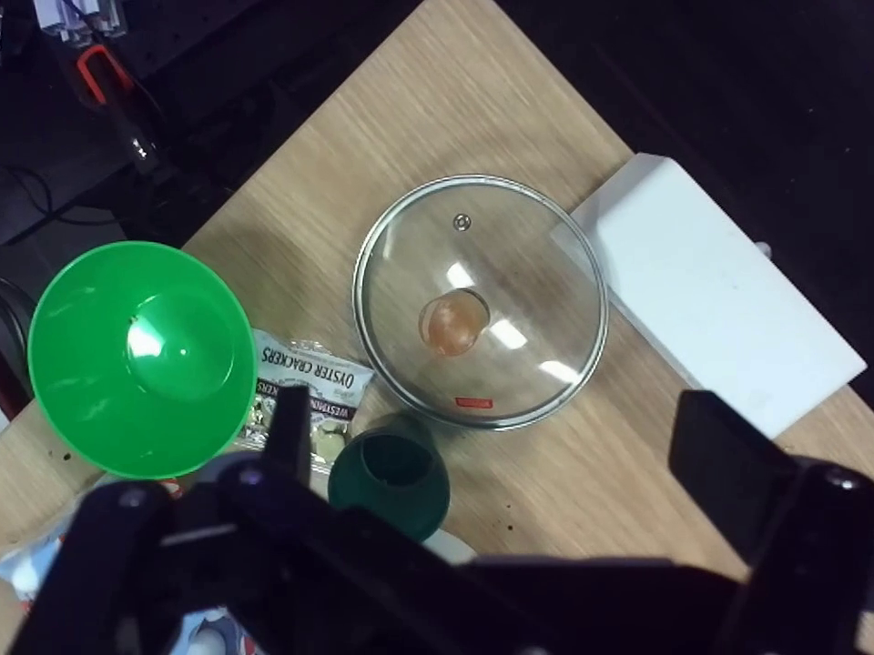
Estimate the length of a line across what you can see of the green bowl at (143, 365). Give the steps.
Physical span ≈ 15.4 cm
Edge pixels: (57, 275), (227, 444)
Span in the image = sqrt((227 - 57)^2 + (444 - 275)^2) = 240 px
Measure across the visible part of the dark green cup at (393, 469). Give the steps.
Physical span ≈ 7.6 cm
Edge pixels: (343, 449), (450, 493)
Span in the image = sqrt((450 - 343)^2 + (493 - 449)^2) = 116 px
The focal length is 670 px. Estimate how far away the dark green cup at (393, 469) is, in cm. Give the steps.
Distance from the camera = focal length * physical span / span in the image = 670 * 7.6 / 116 = 43.9 cm
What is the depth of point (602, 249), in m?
0.407
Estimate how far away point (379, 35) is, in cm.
48.1
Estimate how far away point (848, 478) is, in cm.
11.5
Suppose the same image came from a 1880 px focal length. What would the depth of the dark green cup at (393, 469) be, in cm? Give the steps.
Distance from the camera = focal length * physical span / span in the image = 1880 * 7.6 / 116 = 123.2 cm
